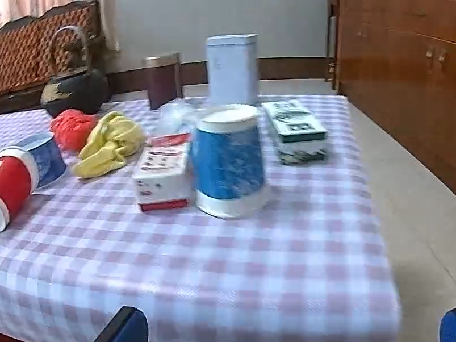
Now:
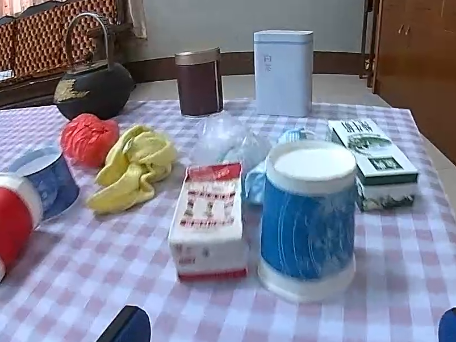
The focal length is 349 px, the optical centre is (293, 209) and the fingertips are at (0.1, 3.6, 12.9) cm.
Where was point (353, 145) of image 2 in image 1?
[277, 116]
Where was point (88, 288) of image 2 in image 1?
[74, 223]
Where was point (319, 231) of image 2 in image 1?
[230, 159]
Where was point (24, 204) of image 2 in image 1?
[26, 170]
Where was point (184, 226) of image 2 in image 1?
[144, 170]
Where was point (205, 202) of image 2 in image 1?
[160, 157]
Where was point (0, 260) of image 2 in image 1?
[6, 209]
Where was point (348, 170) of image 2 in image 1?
[249, 117]
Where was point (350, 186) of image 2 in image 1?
[252, 127]
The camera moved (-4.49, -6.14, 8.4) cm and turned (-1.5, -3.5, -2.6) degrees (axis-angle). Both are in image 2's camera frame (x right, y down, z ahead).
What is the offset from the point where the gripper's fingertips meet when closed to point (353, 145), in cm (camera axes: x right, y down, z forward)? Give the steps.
In image 1: (277, 116)
Lens distortion: small
Corrected for the turn = (277, 116) rotated by (1.5, 3.5, 2.6) degrees = (303, 106)
Parallax in x = 303 - 353 = -50 px
Pixels from centre = 303 - 293 = 10 px
Depth = (focal length * move right - pixels from centre * move ahead) / parallax = (349 * (-4.49) - 10 * 8.4) / (-50) = (-1567.01 - 84) / (-50) = -1651.01 / (-50) = 33.0 cm
Right of the camera ≈ 5.8 cm
Down from the camera ≈ -6.2 cm
Offset = (right, down, depth) - fingertips = (5.8, -6.2, 33.0) - (0.1, 3.6, 12.9) = (5.7, -9.8, 20.1) cm
If I closed now, would that point be between the fingertips? no
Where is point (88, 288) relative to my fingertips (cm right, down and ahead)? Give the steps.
In image 1: (74, 223)
Lens distortion: too large to triangulate
Depth ≈ 21.9 cm
Right of the camera ≈ -15.0 cm
Down from the camera ≈ 5.8 cm
Offset = (right, down, depth) - fingertips = (-15.0, 5.8, 21.9) - (0.1, 3.6, 12.9) = (-15.1, 2.2, 9.0) cm
If I closed now, would that point be between the fingertips? no
